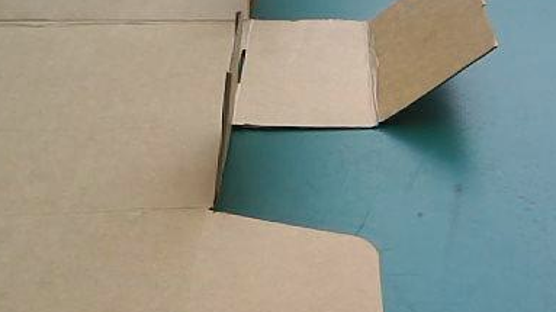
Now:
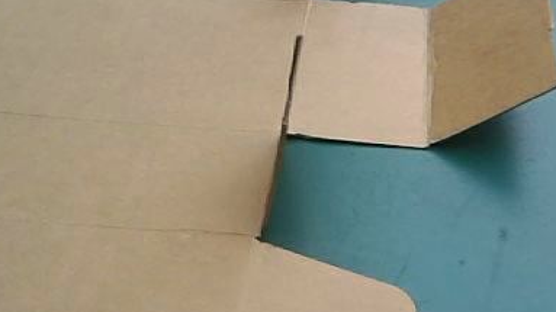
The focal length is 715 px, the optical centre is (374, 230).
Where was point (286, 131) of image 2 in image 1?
[234, 122]
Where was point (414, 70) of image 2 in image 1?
[356, 68]
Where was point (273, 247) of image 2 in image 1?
[227, 215]
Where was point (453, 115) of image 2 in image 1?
[399, 94]
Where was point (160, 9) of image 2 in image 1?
[103, 39]
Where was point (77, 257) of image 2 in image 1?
[22, 240]
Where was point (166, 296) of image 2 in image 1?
[117, 265]
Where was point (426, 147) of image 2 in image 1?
[375, 126]
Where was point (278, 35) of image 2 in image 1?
[221, 49]
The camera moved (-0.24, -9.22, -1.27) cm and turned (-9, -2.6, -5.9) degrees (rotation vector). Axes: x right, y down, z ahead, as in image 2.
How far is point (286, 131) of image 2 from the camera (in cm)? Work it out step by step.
In image 1: (234, 122)
Lens distortion: small
Without the rotation = (234, 122) rotated by (9, 2.6, 5.9) degrees = (281, -8)
Disparity in y = -8 − 131 = -139 px
Pixels from centre = -8 − 230 = -238 px
Depth = (focal length × move down − pixels from centre × move ahead) / disparity = (715 × (-9.22) − (-238) × (-1.27)) / (-139) = (-6592.3 − 302.26) / (-139) = -6894.56 / (-139) = 49.6 cm
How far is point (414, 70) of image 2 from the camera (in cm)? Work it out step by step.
In image 1: (356, 68)
Lens distortion: small
Without the rotation = (356, 68) rotated by (9, 2.6, 5.9) degrees = (412, -55)
Disparity in y = -55 − 70 = -125 px
Pixels from centre = -55 − 230 = -285 px
Depth = (focal length × move down − pixels from centre × move ahead) / disparity = (715 × (-9.22) − (-285) × (-1.27)) / (-125) = (-6592.3 − 361.95) / (-125) = -6954.25 / (-125) = 55.6 cm
